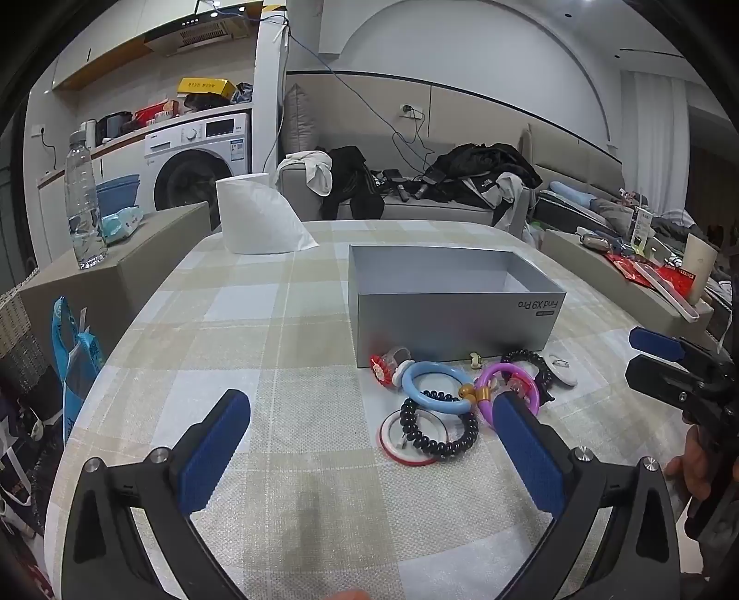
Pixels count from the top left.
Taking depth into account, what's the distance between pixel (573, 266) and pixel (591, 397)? About 368mm.
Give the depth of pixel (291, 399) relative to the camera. About 183mm.
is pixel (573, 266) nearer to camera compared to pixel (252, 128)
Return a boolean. True
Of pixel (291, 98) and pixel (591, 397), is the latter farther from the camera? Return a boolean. False
